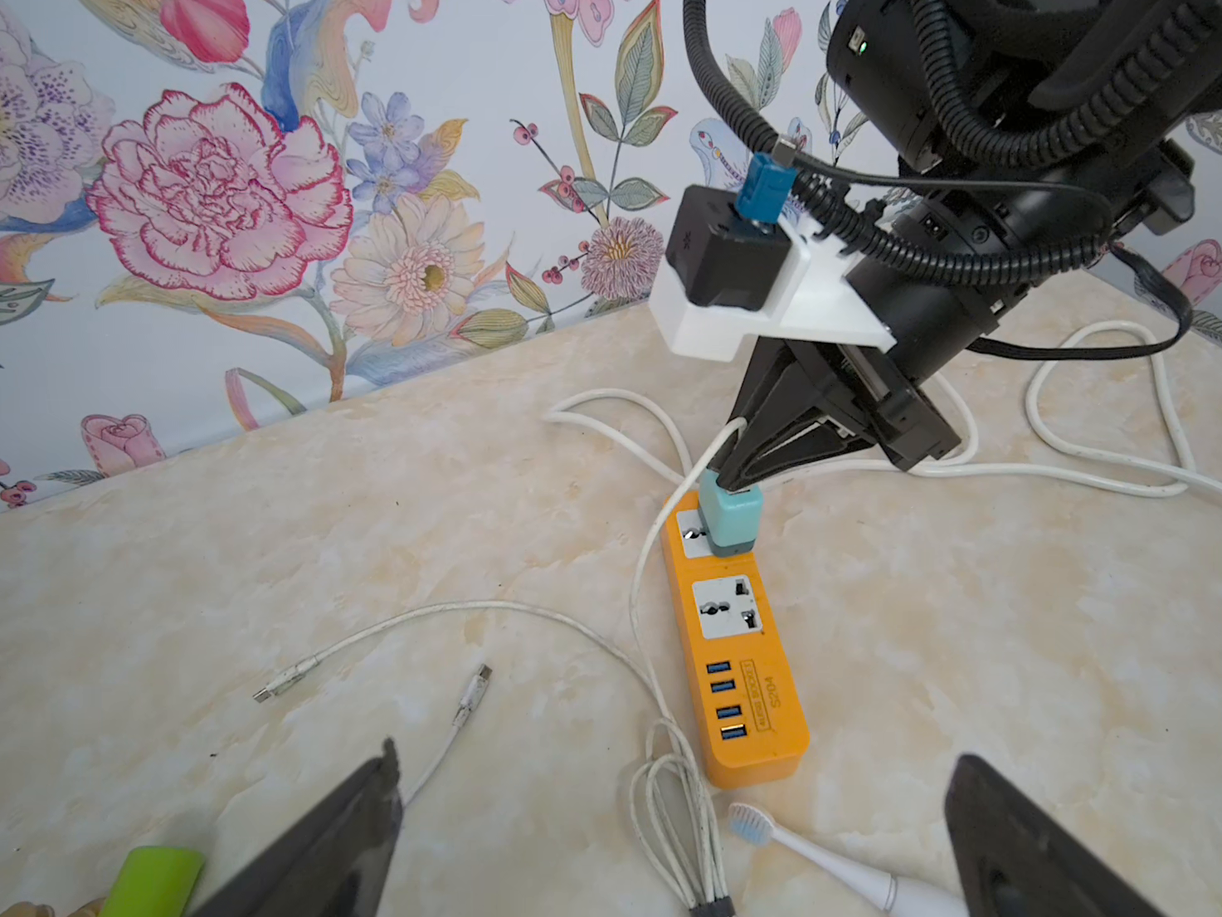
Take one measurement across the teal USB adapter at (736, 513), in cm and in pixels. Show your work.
Real span ≈ 3.6 cm
Opposite edges: (698, 512), (761, 514)
Span in pixels = √((761 − 698)² + (514 − 512)²) = 63 px
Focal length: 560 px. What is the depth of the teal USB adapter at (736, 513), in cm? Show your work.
Distance = focal length × real span ÷ span in pixels = 560 × 3.6 ÷ 63 = 32.0 cm
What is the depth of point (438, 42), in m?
0.392
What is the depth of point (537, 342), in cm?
52.9
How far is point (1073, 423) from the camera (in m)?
0.430
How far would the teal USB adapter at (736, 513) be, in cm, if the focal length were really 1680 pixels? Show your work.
Distance = focal length × real span ÷ span in pixels = 1680 × 3.6 ÷ 63 = 96.0 cm
